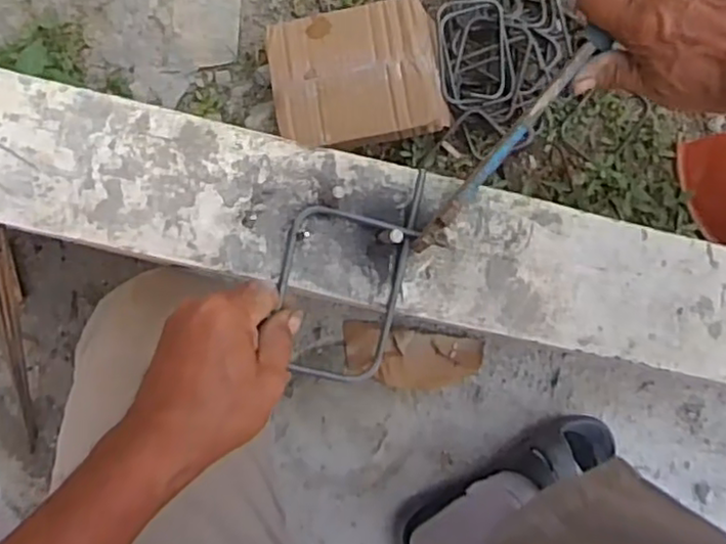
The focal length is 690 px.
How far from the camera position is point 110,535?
1.177ft

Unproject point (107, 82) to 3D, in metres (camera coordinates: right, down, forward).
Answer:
(-0.280, -0.210, 0.726)

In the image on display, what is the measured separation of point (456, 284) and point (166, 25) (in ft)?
1.57

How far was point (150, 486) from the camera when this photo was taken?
1.203 ft

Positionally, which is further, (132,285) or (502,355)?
(502,355)

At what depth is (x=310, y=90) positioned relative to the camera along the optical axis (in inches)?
27.24

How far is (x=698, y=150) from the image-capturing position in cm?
82.7

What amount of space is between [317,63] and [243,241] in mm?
311

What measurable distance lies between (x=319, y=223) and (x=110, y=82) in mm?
403

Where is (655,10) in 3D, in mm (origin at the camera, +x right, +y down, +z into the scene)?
(176, -159, 410)

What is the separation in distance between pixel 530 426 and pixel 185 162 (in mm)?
630

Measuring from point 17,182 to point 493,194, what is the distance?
0.31 meters

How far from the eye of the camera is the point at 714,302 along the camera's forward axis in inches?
20.03

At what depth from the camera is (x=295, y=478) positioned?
0.85m

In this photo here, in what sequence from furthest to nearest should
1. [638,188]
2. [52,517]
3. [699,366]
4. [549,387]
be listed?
1. [549,387]
2. [638,188]
3. [699,366]
4. [52,517]

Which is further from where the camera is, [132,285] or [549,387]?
[549,387]

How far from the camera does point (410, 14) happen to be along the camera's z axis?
674mm

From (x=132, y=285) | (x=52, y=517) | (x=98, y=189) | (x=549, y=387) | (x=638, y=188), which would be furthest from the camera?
(x=549, y=387)

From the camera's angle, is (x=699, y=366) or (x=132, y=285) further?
(x=132, y=285)

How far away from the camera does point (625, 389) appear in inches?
36.69

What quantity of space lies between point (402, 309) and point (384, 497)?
0.46 meters

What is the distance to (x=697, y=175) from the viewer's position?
0.83 metres

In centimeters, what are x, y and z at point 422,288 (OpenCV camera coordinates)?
(4.0, 0.9, 47.3)
